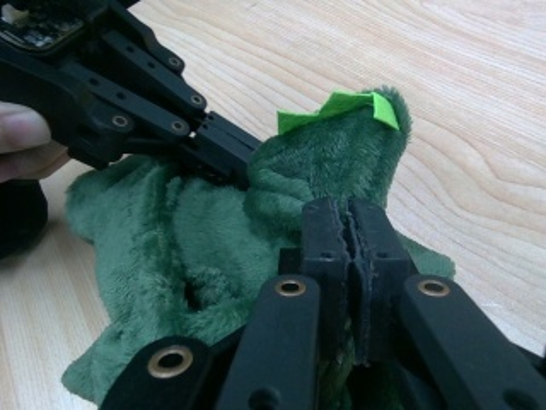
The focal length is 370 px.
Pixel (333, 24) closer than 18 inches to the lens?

yes

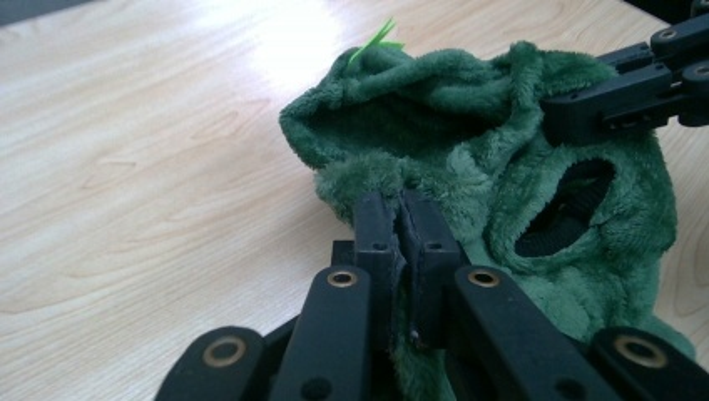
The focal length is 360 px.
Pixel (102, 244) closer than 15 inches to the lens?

yes

